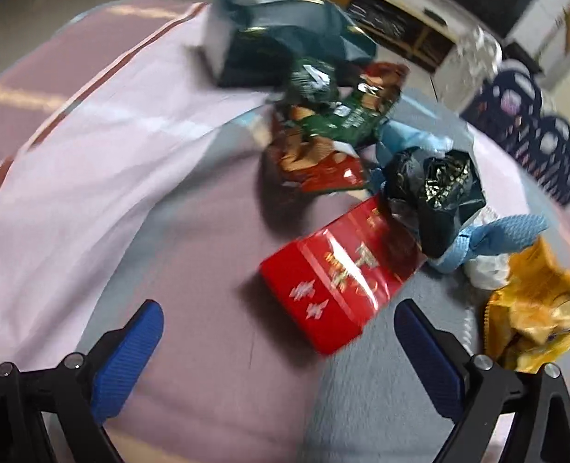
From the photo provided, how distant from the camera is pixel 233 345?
0.440 ft

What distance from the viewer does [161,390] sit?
112mm

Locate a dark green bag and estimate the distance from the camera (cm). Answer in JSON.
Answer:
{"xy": [269, 35], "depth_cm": 18.7}

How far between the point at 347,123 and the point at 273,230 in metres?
0.097

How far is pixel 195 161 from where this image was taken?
0.147 m

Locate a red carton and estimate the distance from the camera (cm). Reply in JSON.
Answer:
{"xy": [335, 286], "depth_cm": 13.8}

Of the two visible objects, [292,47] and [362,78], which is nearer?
[292,47]

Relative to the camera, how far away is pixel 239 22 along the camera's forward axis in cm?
17.6

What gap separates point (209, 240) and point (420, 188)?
125mm

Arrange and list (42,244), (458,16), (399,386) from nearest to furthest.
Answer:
1. (42,244)
2. (399,386)
3. (458,16)

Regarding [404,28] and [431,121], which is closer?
[431,121]

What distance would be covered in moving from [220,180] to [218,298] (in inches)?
2.87

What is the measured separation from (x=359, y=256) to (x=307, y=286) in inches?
1.68

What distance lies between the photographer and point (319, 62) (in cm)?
19.7

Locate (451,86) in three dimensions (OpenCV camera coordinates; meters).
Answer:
(1.038, -0.877, 1.367)

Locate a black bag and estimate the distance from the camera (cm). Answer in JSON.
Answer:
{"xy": [432, 193], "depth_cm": 14.1}

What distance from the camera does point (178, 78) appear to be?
0.702 feet

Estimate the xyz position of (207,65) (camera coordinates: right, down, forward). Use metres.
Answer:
(-0.074, -0.159, 0.232)

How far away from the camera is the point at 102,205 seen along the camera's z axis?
137 mm

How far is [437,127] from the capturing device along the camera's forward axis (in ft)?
1.007
